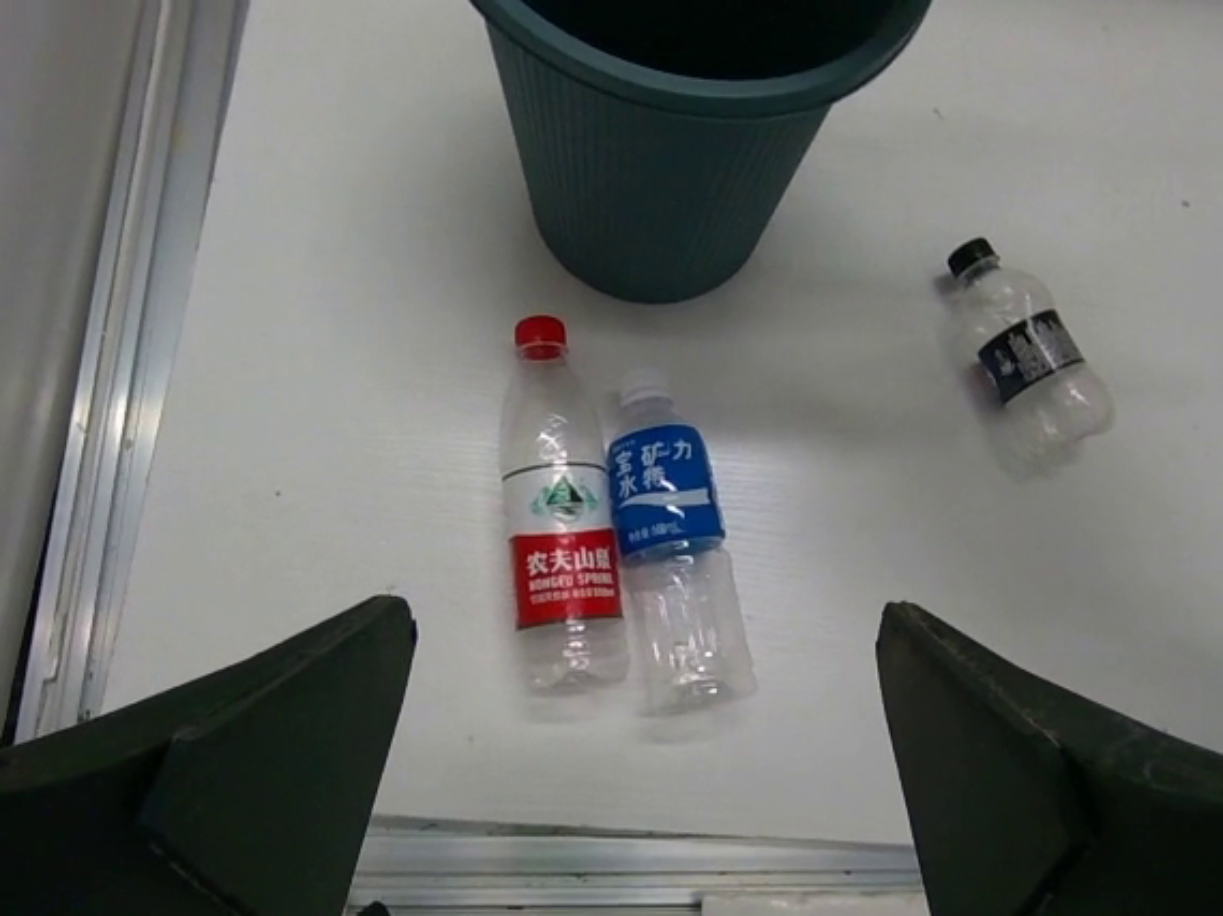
**Tell me if the blue-labelled bottle is wider than 10 centimetres. Reply YES or NO.**
NO

**Estimate the physical length of the blue-labelled bottle from the picture.**
about 20.9 centimetres

**How far back from the lens is the blue-labelled bottle?**
about 48.3 centimetres

